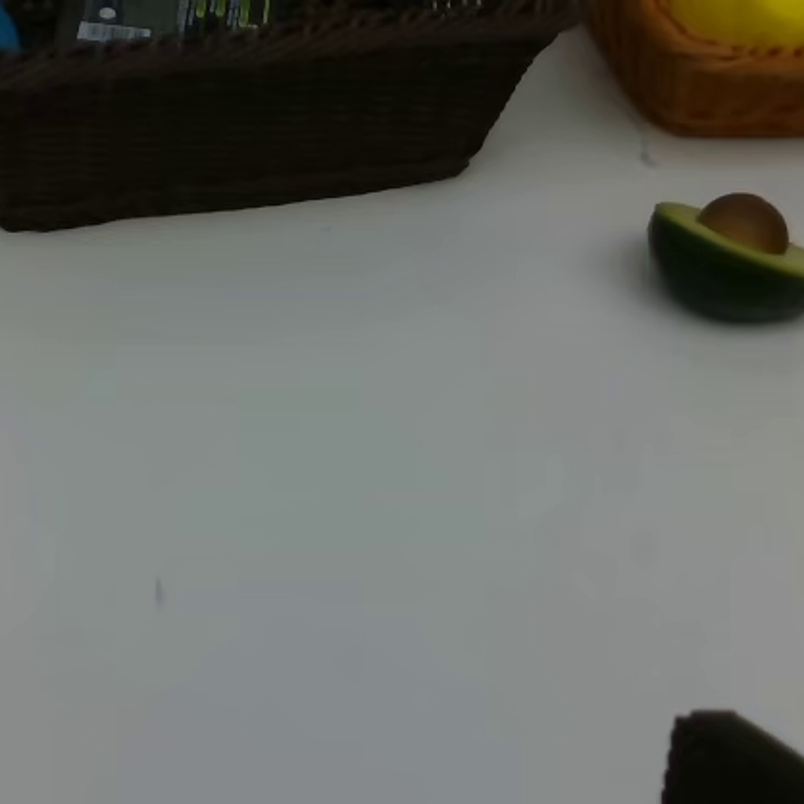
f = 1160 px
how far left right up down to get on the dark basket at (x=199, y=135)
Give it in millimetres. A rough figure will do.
left by 22 millimeters, then up by 10 millimeters
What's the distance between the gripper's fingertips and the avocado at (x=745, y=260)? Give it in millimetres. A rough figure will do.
442 millimeters
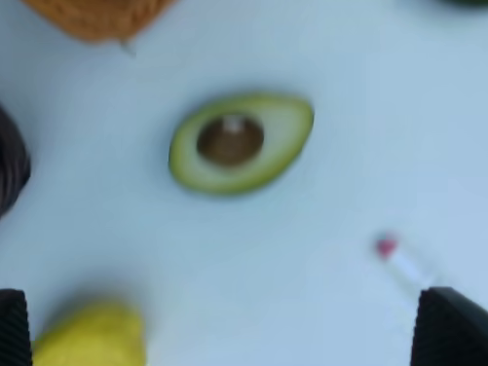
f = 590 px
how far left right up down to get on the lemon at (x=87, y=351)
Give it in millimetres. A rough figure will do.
left by 68 millimeters, then down by 152 millimeters
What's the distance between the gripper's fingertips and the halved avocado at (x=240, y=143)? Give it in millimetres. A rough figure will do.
219 millimeters
